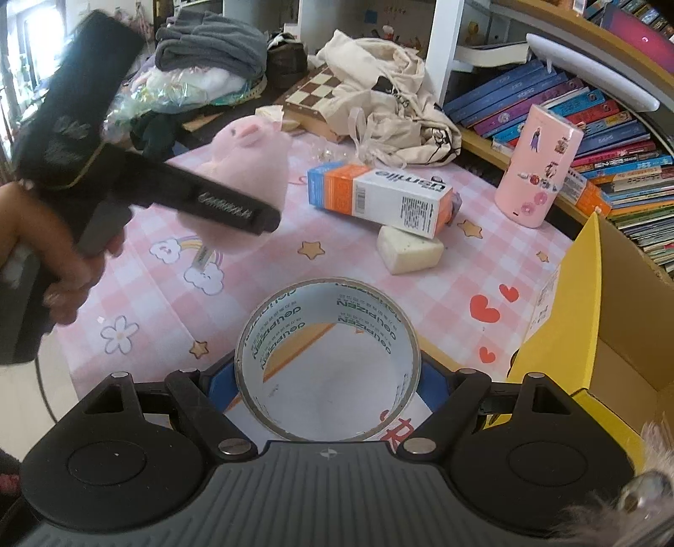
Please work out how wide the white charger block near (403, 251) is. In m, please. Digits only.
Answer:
0.038
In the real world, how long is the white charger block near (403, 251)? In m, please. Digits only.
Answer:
0.062
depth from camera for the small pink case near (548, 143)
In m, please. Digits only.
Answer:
0.291
